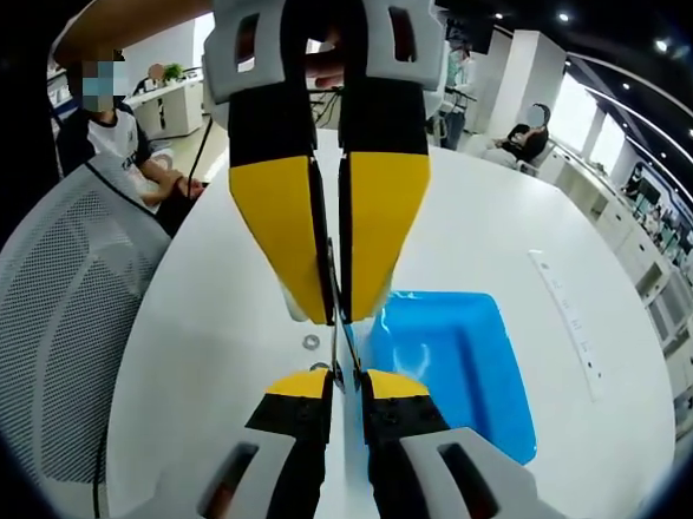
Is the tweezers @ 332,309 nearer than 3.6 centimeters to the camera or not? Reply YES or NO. NO
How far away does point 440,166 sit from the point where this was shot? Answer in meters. 0.553 meters
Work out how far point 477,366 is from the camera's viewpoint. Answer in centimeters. 20.6 centimeters
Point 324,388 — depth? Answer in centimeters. 8.5 centimeters
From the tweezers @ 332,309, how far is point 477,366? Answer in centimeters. 21.0 centimeters
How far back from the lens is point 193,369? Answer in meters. 0.176 meters
